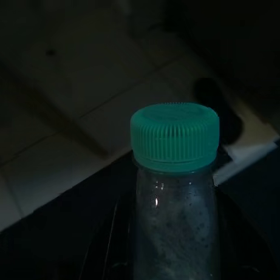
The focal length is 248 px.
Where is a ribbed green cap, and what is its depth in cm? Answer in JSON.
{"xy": [175, 136], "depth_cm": 7.0}
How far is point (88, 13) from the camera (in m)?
0.856
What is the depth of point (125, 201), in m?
0.089
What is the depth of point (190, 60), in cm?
80.1
